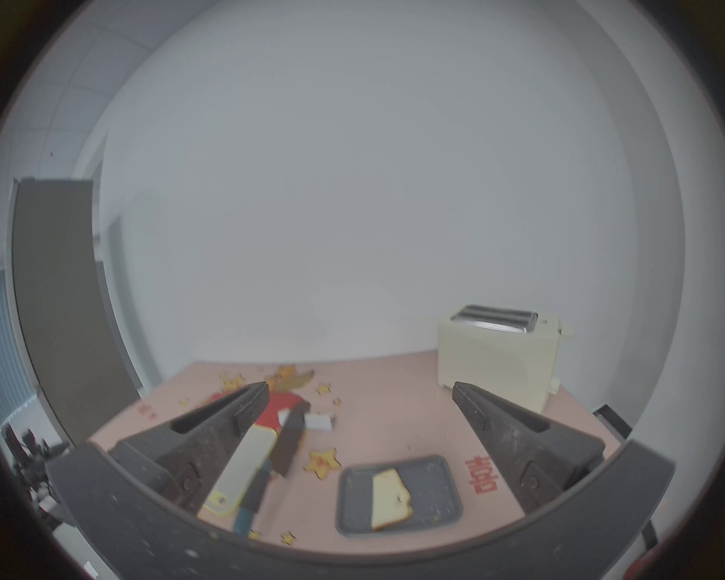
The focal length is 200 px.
Q1. Could you work out the distance between the surface at (509, 291) and the surface at (469, 395)?
A1. Looks like 55.5 centimetres.

Q2. Could you work out the distance between the surface at (330, 209) and the surface at (313, 142)?
A2. Looks like 19.7 centimetres.

Q3. Could you work out the distance between the surface at (347, 256) and the surface at (371, 460)?
A3. Looks like 45.0 centimetres.

